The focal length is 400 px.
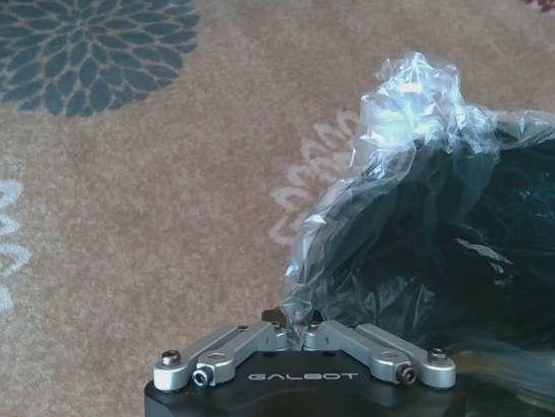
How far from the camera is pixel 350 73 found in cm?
67.6

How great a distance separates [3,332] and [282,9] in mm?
657

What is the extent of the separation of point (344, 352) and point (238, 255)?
368mm

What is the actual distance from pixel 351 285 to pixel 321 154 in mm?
398

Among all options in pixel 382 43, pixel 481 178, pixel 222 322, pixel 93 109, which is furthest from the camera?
pixel 382 43

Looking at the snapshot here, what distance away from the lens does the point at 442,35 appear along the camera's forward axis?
747 mm

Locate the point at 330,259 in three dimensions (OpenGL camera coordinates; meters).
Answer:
(0.024, -0.024, -0.184)

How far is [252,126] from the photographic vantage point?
1.975ft

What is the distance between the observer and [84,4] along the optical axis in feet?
2.211

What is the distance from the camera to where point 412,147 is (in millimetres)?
183

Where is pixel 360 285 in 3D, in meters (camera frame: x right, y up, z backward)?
(0.046, -0.043, -0.219)

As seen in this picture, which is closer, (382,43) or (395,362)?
(395,362)

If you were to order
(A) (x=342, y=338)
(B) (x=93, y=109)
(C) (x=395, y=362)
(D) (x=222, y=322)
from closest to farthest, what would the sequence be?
(C) (x=395, y=362), (A) (x=342, y=338), (D) (x=222, y=322), (B) (x=93, y=109)

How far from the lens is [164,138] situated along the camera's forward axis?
574mm

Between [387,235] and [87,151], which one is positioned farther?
[87,151]

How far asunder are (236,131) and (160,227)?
185 millimetres

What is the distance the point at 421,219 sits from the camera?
0.217 meters

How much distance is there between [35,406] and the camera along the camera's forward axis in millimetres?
404

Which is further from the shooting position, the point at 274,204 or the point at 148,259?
the point at 274,204

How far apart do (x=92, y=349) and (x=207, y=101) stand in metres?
0.381

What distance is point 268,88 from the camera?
2.095 ft

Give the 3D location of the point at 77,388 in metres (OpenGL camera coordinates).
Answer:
(-0.217, -0.194, -0.416)

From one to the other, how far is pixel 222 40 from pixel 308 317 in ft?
1.999
